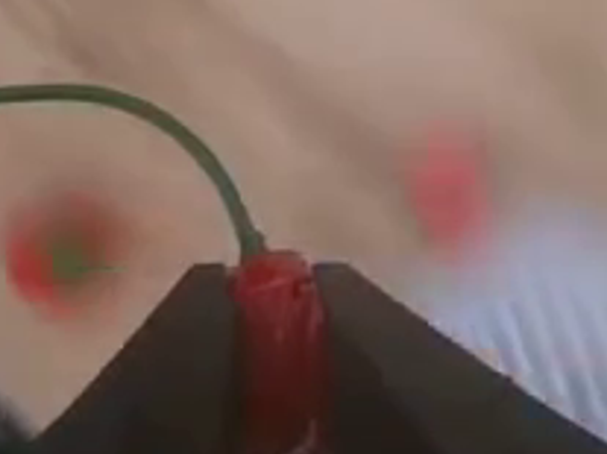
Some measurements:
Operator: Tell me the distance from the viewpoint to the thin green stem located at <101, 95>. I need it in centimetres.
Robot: around 33 cm
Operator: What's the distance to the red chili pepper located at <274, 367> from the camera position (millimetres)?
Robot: around 95 mm
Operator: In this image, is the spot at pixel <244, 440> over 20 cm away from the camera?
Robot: no
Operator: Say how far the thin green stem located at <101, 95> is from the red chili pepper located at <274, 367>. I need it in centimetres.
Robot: around 25 cm
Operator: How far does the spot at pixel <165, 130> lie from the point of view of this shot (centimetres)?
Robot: around 32 cm
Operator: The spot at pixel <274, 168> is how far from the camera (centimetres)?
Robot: around 32 cm
